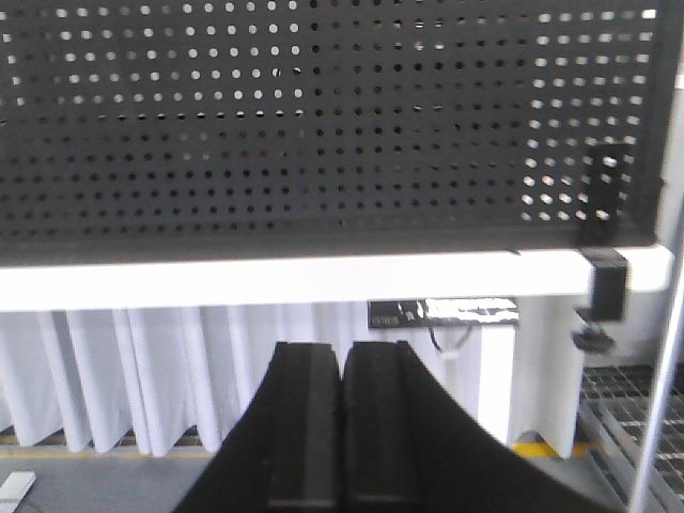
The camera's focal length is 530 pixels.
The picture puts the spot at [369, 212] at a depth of 467 millimetres.
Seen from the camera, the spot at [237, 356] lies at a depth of 1300 millimetres.
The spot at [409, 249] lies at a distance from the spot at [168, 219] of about 215 millimetres.
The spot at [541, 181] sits 458 millimetres from the camera.
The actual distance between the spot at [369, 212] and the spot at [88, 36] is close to 262 millimetres.
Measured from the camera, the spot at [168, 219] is 468 millimetres away.
